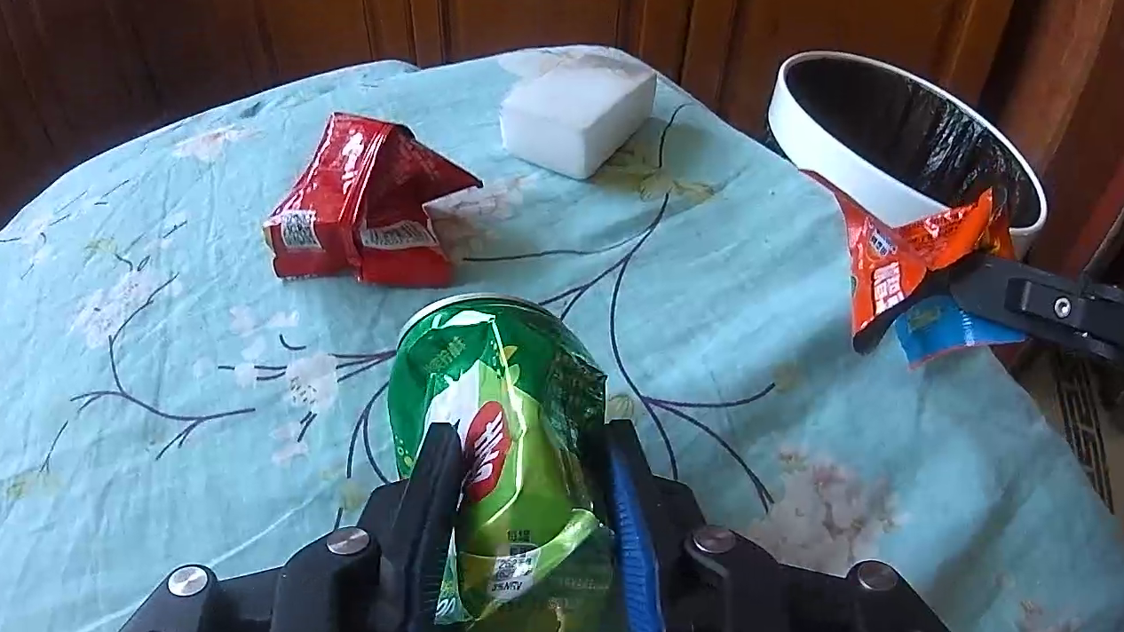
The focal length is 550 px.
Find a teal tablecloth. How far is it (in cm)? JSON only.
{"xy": [79, 357], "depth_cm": 18.2}
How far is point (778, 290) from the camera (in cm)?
20.2
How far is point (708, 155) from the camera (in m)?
0.261
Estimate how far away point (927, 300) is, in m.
0.126
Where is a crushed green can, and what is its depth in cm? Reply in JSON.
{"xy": [502, 400], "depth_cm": 11.0}
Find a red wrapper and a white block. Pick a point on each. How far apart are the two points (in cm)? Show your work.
Red wrapper: at (365, 215), depth ≈ 19.4 cm
White block: at (577, 117), depth ≈ 23.5 cm
Difference across the image ≈ 9.5 cm
Depth difference = 23.5 - 19.4 = 4.1 cm
Straight-line distance = √(difference across the image² + depth difference²) = √(9.5² + 4.1²) = 10.3 cm
